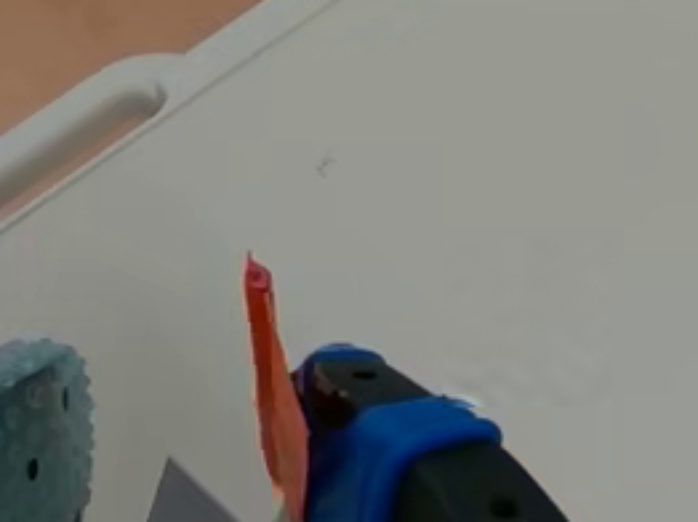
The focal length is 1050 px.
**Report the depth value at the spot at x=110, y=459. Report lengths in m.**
It's 0.282 meters away.

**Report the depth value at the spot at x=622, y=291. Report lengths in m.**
It's 0.297 meters away.

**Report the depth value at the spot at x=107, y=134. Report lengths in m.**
It's 0.356 meters away.

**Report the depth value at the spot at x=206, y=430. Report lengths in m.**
It's 0.285 meters away.

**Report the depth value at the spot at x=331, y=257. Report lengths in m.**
It's 0.312 meters away.

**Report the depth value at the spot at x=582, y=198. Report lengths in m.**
It's 0.315 meters away.

